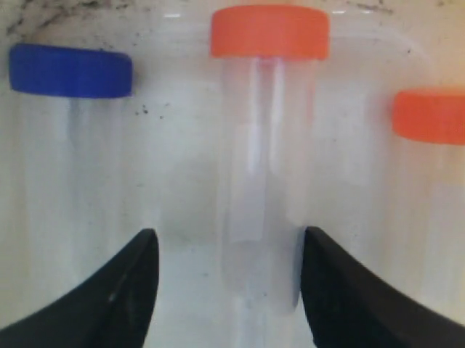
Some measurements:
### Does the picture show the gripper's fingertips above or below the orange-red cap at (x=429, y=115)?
below

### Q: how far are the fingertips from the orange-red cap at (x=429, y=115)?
74 mm

